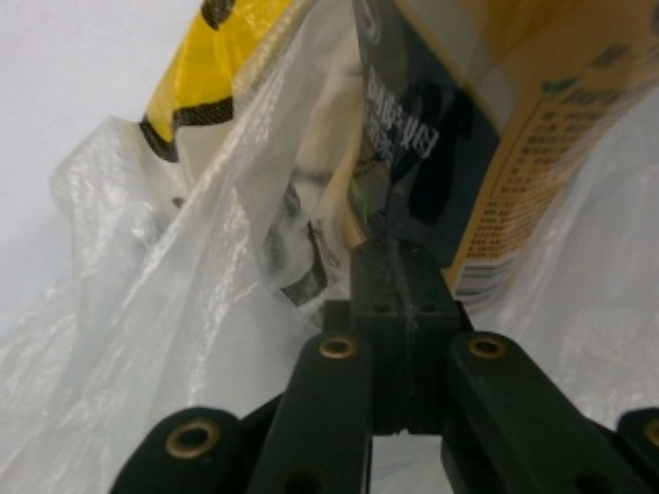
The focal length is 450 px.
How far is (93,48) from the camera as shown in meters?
0.21

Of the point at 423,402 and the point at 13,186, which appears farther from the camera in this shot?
the point at 13,186

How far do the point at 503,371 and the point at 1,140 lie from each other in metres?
0.21

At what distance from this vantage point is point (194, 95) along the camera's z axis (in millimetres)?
174

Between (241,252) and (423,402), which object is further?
(241,252)

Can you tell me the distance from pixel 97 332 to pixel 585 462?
14.5 centimetres

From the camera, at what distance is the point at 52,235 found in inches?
6.57

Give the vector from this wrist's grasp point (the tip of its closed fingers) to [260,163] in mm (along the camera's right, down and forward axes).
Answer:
(-38, -37, 47)

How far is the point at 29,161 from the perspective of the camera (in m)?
0.18

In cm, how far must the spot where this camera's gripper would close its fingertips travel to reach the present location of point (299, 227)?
4.3

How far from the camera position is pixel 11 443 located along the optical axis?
141 millimetres

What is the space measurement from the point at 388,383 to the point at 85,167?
0.503ft

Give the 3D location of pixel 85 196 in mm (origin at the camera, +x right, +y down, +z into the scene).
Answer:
(-92, -19, 172)

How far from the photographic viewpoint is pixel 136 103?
195 mm

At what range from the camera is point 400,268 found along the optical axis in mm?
93

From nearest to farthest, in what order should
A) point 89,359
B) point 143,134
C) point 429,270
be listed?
point 429,270
point 89,359
point 143,134

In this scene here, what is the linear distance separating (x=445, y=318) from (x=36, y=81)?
8.41 inches

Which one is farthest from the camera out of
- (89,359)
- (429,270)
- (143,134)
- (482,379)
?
(143,134)

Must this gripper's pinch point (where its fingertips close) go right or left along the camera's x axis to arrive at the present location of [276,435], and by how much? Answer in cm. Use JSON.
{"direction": "left", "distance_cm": 2.0}

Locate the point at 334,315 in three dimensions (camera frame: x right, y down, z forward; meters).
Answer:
(0.001, 0.014, 0.088)

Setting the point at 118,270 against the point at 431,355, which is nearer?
the point at 431,355

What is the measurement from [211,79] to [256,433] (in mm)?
146

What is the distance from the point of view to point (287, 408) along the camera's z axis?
5.8 centimetres

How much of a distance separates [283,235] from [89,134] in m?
0.10

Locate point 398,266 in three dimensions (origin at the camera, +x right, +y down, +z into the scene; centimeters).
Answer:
(1.5, 0.4, 9.4)

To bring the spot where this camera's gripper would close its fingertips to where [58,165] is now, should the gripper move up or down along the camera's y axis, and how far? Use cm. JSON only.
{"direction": "up", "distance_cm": 4.0}

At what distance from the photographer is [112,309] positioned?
0.507 ft
